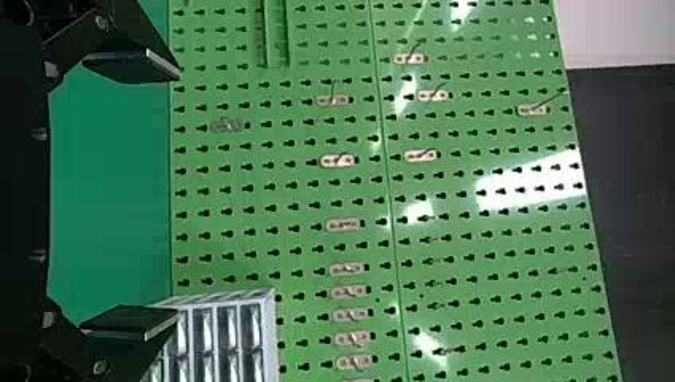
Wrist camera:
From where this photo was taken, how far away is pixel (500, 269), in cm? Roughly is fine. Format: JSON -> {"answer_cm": 73}
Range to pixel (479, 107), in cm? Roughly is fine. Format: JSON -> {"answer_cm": 85}
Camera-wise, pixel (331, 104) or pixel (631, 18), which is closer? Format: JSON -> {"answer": "pixel (331, 104)"}
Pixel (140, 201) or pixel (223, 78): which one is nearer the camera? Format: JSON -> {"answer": "pixel (140, 201)"}
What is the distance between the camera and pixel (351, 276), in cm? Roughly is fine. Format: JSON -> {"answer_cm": 73}
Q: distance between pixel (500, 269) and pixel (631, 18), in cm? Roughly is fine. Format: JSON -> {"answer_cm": 112}
